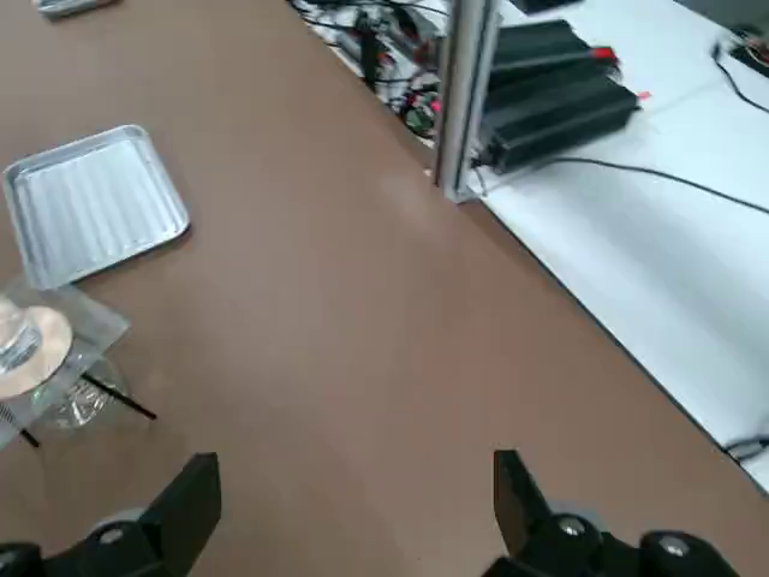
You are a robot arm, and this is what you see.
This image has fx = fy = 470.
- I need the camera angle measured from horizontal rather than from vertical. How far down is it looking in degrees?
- 57 deg.
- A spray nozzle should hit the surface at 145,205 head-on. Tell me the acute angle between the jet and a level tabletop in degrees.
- 90 deg.
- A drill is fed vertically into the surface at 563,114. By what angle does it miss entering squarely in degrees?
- 18 deg.
